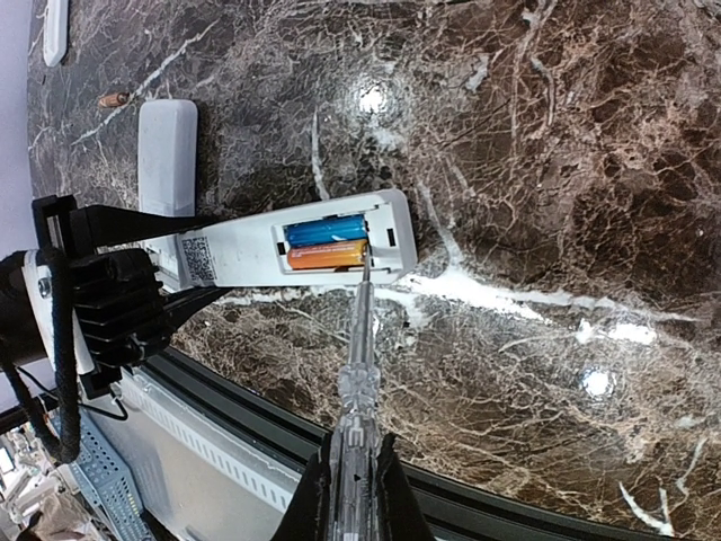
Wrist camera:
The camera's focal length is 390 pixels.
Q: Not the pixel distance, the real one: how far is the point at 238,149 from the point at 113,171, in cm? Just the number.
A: 17.4
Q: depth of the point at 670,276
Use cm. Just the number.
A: 10.7
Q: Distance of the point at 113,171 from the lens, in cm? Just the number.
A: 29.0
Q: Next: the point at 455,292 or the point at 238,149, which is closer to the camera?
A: point at 455,292
